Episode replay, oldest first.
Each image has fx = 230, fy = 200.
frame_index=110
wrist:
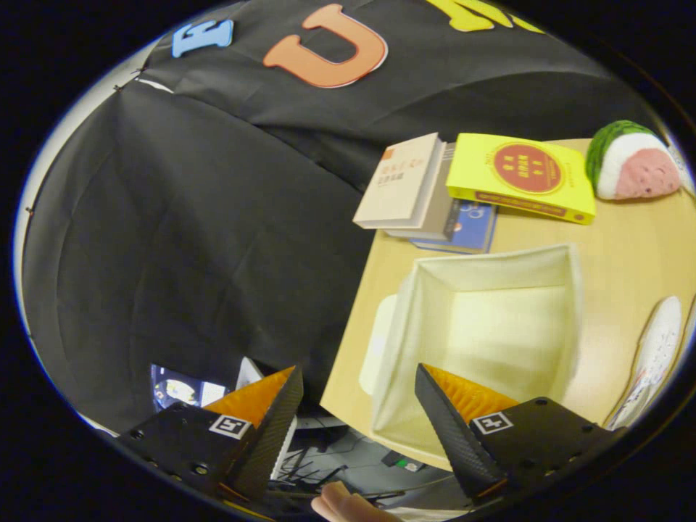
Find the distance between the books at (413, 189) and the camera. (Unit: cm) around 41.4 cm
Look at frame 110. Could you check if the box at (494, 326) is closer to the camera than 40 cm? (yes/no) yes
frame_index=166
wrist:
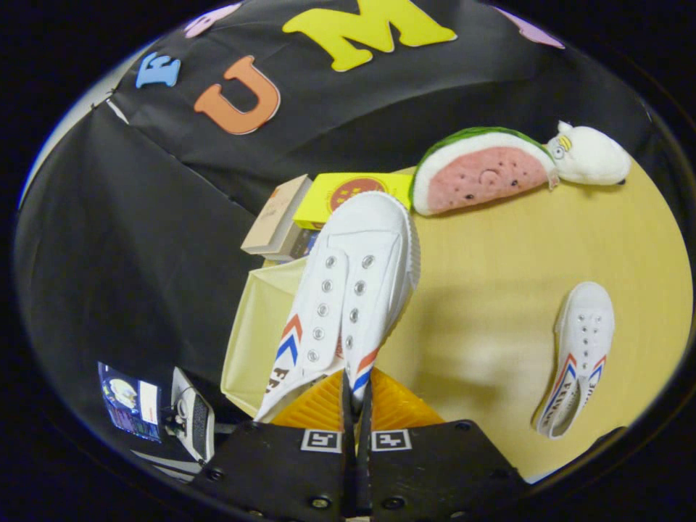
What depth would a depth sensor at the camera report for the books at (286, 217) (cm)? around 57.4 cm
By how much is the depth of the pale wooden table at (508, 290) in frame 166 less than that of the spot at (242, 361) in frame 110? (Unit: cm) 48.5 cm
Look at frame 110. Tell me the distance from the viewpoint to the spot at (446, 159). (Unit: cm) around 41.8 cm
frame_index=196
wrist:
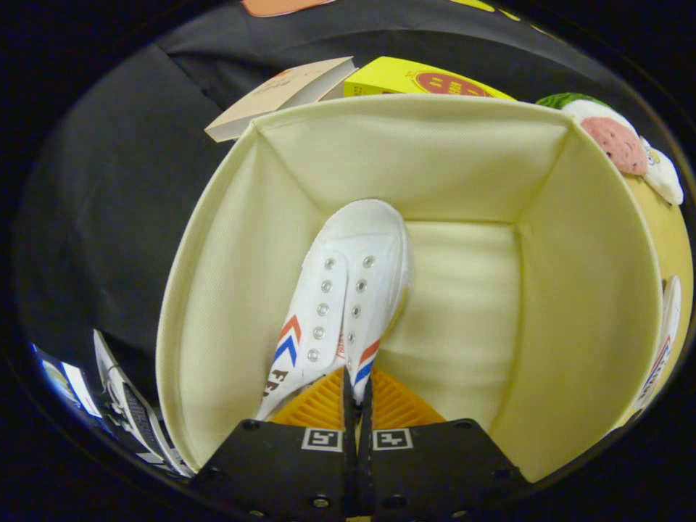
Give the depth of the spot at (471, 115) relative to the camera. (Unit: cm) around 7.8 cm
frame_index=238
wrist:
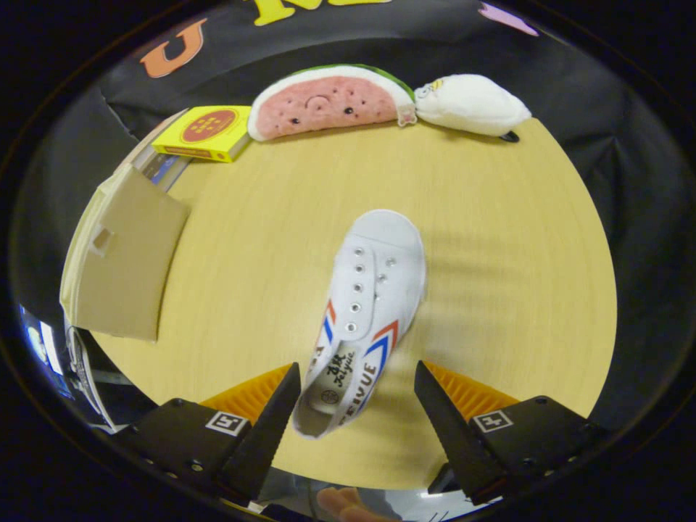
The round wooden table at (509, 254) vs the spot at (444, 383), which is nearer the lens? the spot at (444, 383)
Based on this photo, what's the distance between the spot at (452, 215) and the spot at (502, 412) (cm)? around 23.5 cm
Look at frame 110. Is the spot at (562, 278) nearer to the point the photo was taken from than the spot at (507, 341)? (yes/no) yes
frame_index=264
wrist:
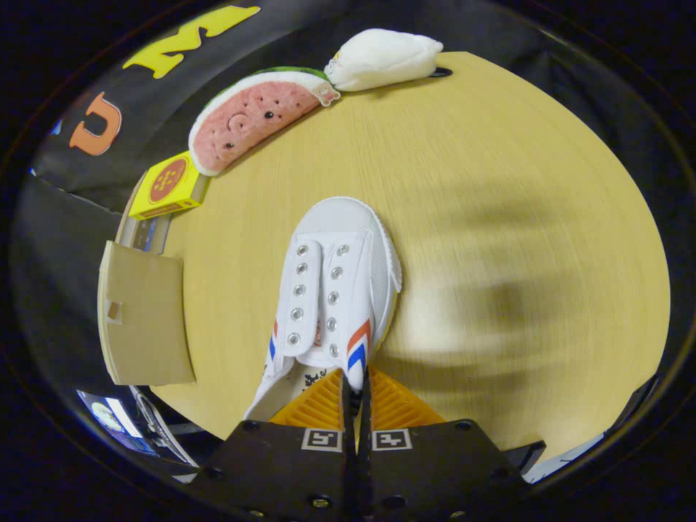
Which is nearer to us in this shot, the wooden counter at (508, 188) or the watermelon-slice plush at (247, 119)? the wooden counter
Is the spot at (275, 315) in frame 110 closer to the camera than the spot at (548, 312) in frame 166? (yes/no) no
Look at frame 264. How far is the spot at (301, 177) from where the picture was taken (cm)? around 26.8 cm
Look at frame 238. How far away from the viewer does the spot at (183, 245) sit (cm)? around 32.1 cm
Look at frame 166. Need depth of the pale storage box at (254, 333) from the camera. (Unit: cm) around 39.8 cm
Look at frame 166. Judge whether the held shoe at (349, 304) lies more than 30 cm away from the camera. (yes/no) no
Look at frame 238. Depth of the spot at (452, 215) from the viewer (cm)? around 24.5 cm
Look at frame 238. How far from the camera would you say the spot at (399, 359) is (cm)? around 18.8 cm
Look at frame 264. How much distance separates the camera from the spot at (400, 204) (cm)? around 19.4 cm
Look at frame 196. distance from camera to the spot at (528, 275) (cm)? around 15.7 cm
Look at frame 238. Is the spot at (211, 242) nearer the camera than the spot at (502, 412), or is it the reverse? the spot at (502, 412)
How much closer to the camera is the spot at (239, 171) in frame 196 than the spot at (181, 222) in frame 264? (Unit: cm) 31.8 cm
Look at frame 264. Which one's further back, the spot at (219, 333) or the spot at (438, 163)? the spot at (219, 333)
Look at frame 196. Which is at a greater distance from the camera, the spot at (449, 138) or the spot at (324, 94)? the spot at (324, 94)
